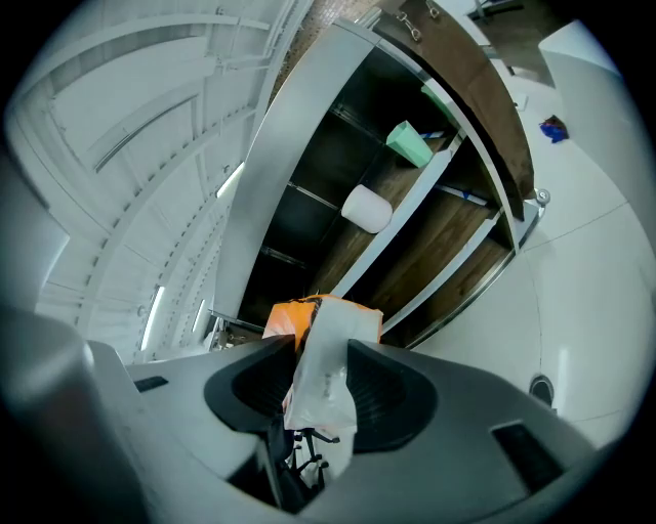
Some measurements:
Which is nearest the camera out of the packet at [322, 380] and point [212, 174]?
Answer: the packet at [322, 380]
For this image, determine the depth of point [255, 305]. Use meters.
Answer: 0.517 m
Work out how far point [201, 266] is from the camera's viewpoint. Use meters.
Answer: 3.719 m
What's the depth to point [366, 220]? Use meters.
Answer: 0.332 m
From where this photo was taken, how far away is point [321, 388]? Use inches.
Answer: 3.6 in
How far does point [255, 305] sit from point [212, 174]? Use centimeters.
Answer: 361.9 cm
